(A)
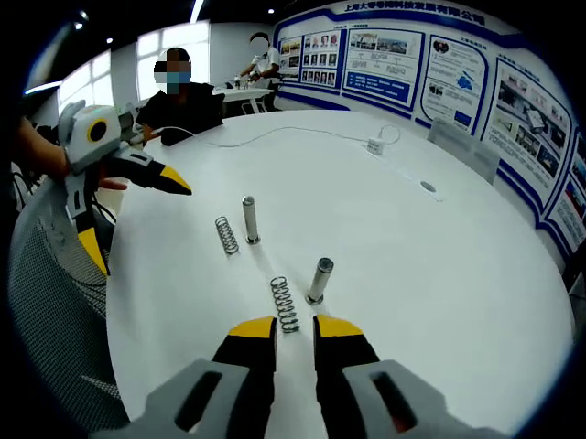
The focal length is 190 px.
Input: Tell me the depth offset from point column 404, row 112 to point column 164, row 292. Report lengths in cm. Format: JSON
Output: {"value_cm": -153.2}
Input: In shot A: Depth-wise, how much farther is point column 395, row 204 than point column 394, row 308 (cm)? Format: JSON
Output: {"value_cm": 12.8}
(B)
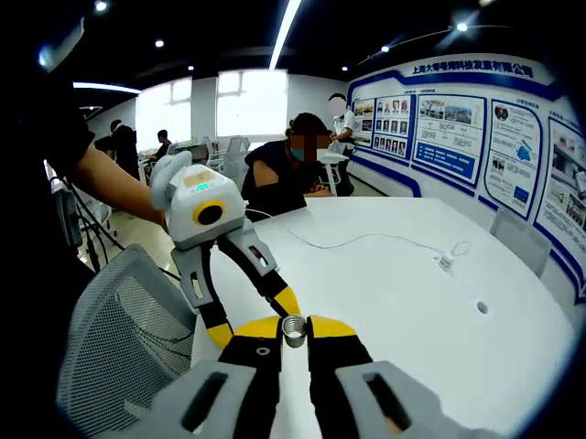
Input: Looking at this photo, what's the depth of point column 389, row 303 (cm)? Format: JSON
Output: {"value_cm": 32.2}
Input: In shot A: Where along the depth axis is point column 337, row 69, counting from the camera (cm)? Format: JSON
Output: {"value_cm": 214.2}
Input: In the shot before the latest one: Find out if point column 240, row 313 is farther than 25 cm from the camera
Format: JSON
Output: {"value": false}
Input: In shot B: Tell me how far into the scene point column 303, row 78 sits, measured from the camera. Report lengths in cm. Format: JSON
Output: {"value_cm": 358.5}
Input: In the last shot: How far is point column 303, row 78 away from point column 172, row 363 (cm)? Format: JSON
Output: {"value_cm": 506.4}
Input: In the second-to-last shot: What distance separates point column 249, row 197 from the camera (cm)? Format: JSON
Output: {"value_cm": 18.2}
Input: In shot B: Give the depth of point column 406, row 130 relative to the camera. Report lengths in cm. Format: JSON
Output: {"value_cm": 234.4}
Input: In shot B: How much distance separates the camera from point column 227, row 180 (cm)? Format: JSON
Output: {"value_cm": 14.8}
